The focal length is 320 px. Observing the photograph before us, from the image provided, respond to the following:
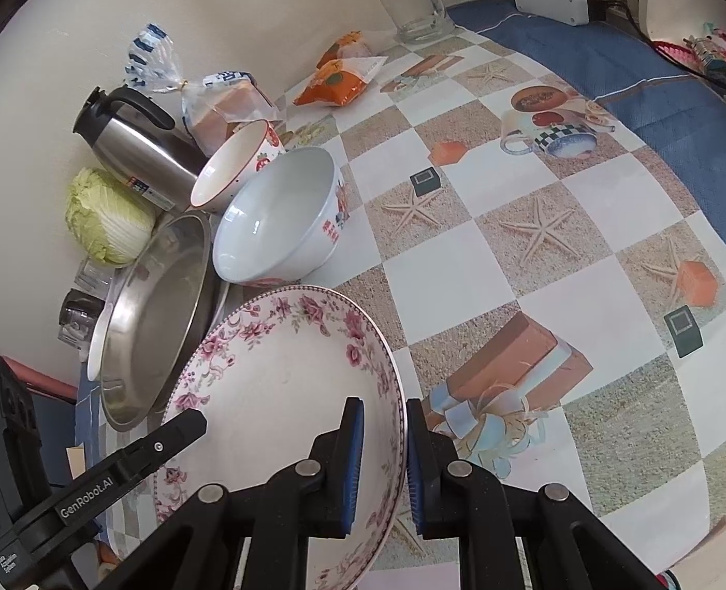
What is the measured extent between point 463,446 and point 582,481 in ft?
0.213

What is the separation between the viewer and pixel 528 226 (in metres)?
0.167

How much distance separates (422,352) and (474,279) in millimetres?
51

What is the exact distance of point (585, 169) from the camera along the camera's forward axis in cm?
16.0

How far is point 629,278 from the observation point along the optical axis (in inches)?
4.97

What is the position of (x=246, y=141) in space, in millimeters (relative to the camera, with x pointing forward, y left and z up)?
(315, 133, 176)

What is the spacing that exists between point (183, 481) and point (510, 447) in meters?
0.196

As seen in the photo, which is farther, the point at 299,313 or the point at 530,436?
the point at 299,313

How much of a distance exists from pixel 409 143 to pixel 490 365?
0.193m

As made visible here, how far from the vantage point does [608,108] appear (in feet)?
0.544

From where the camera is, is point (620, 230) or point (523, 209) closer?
point (620, 230)

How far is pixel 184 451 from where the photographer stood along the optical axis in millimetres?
168

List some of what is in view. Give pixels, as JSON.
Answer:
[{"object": "glass mug", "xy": [415, 4]}]

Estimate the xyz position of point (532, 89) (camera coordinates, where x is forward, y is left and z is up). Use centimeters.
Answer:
(21.0, -14.6, 18.8)

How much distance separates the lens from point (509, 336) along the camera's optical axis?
15.1 centimetres

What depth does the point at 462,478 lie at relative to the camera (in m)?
0.068

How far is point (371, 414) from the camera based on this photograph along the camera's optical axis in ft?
0.426

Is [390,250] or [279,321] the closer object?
[279,321]
